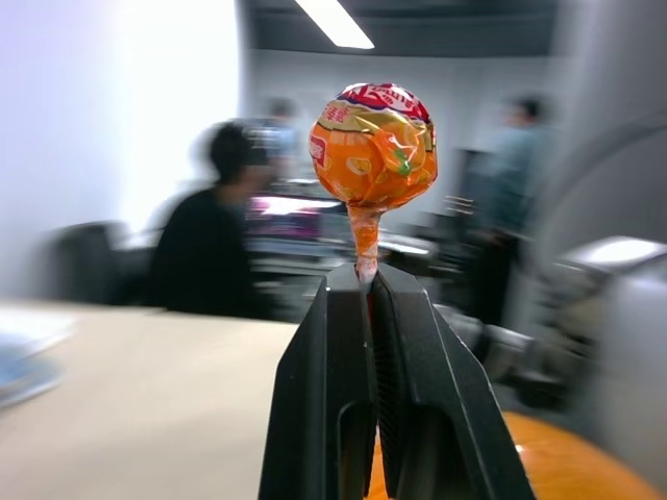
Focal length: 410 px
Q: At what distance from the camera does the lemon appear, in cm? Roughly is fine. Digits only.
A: not in this picture
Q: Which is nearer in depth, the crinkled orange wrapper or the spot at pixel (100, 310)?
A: crinkled orange wrapper
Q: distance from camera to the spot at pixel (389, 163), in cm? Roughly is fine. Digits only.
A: 9
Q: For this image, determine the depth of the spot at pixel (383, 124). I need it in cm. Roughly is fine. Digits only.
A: 9
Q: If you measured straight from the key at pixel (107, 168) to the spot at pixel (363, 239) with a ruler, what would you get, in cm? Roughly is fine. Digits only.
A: no key in view
